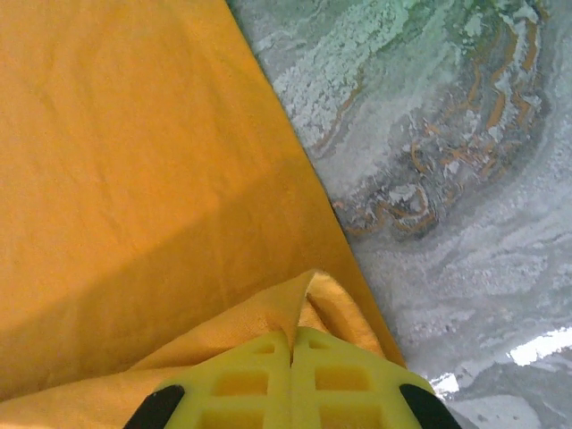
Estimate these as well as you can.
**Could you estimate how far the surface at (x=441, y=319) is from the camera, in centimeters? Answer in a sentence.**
The estimated depth of the surface at (x=441, y=319) from the camera is 15.2 centimeters.

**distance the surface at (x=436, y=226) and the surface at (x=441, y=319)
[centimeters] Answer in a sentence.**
The surface at (x=441, y=319) lies at a distance from the surface at (x=436, y=226) of about 4.1 centimeters.

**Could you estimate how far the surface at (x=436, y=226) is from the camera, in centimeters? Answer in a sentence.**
Relative to the camera, the surface at (x=436, y=226) sits at a depth of 14.9 centimeters.

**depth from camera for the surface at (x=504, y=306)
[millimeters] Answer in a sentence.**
From the lens, the surface at (x=504, y=306) is about 144 millimeters away.

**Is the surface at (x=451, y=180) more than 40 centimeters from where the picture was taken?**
No

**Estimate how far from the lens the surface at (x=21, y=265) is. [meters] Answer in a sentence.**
The z-distance from the camera to the surface at (x=21, y=265) is 0.230 meters.

